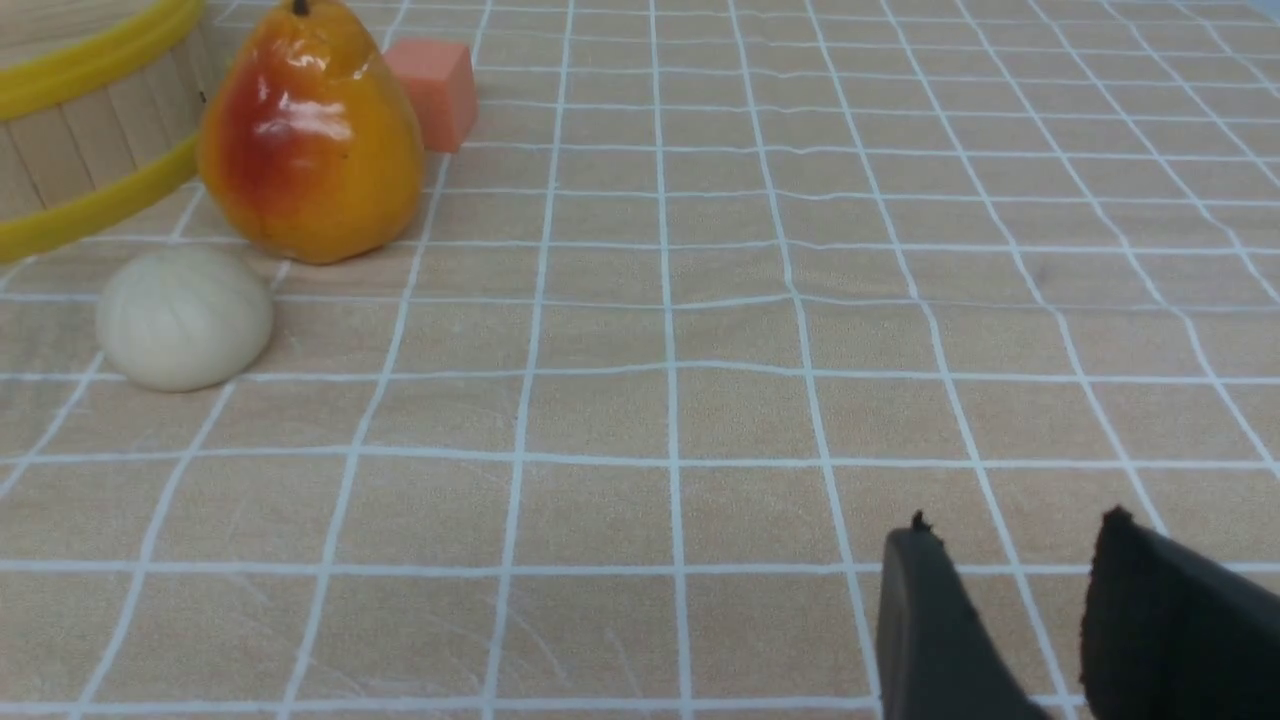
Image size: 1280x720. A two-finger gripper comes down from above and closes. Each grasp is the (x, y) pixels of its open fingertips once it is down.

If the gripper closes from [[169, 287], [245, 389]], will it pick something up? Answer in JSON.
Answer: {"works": true}

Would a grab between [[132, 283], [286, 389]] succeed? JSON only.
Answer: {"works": true}

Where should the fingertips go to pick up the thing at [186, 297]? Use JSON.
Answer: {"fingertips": [[54, 375], [326, 310]]}

